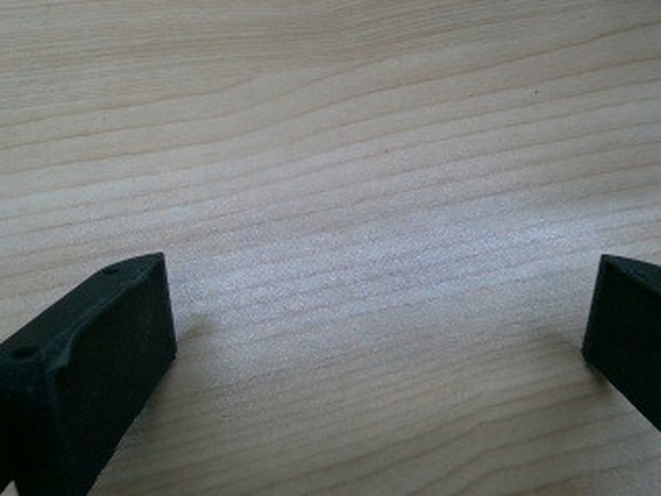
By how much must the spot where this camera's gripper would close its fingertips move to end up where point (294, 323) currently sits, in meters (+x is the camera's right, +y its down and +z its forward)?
(-0.021, 0.015, 0.023)

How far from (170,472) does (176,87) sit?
143mm

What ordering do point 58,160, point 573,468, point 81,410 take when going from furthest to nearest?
1. point 58,160
2. point 573,468
3. point 81,410

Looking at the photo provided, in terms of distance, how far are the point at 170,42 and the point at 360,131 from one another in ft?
0.318

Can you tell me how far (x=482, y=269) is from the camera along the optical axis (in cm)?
14.4

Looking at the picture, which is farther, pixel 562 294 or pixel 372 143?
pixel 372 143

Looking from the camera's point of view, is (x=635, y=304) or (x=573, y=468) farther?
(x=573, y=468)

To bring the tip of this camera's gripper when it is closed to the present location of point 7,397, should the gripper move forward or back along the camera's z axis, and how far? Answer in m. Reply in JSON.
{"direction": "back", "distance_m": 0.054}

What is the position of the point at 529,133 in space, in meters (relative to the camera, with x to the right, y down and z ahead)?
(0.076, -0.044, 0.170)

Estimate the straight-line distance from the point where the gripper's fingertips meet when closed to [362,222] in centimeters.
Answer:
4.3

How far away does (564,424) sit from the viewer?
4.80 inches

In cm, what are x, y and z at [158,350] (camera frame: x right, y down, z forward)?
(-3.5, 2.1, 9.2)

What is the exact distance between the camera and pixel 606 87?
18.0 centimetres

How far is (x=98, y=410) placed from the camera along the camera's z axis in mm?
71

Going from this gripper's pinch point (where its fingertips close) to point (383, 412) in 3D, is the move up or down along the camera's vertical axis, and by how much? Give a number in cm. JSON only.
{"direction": "down", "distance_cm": 3.8}

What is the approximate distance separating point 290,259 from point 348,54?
99 millimetres

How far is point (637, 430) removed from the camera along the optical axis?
4.69 inches

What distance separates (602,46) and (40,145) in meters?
0.234

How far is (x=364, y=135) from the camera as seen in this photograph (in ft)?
0.559

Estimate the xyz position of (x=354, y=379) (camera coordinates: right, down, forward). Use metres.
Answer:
(0.007, 0.038, 0.128)

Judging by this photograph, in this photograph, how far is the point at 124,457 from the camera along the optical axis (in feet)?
0.392

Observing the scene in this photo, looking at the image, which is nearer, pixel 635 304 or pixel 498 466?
pixel 635 304

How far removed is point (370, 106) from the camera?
0.177 metres

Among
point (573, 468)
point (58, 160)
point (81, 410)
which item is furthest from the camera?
point (58, 160)

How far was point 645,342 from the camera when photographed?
84 millimetres

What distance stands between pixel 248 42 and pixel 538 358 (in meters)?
0.169

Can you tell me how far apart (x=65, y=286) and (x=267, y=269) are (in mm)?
65
